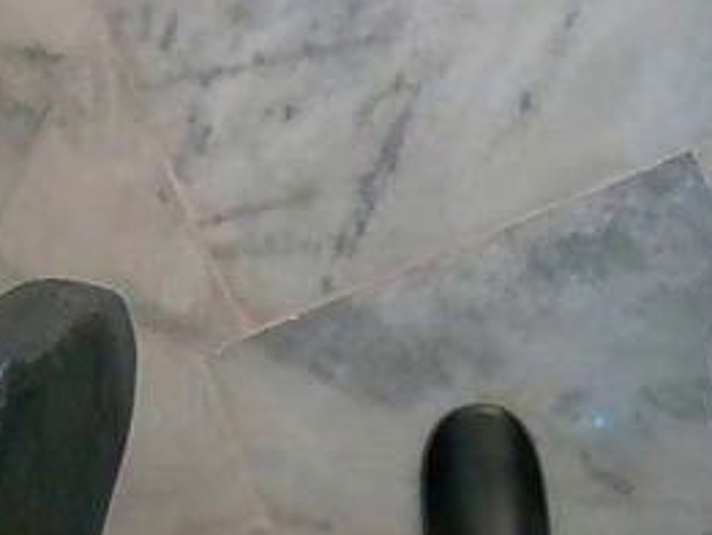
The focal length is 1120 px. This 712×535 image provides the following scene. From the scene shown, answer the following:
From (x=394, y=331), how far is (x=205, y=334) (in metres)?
0.112

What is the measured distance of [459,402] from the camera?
2.145 ft

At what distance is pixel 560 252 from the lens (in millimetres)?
653

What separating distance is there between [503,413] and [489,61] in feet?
0.681

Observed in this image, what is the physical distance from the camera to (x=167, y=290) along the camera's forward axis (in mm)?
668

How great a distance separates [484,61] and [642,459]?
251 mm

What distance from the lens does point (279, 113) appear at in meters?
0.666

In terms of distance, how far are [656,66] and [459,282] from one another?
0.172 metres

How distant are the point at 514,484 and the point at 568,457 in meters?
0.042

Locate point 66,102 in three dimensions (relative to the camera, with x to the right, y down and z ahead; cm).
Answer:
(-17.5, -10.0, 67.5)

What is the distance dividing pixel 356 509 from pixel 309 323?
11.2 centimetres

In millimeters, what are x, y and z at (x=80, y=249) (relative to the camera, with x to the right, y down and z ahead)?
(-166, -11, 672)

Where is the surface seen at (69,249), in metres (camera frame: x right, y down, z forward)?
(-0.173, -0.011, 0.673)

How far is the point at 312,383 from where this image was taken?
661mm

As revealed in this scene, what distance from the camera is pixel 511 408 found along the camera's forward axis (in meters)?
0.652

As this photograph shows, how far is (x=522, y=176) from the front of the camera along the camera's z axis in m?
0.656

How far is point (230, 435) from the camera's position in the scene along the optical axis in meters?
0.663

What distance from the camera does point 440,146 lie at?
0.660 meters
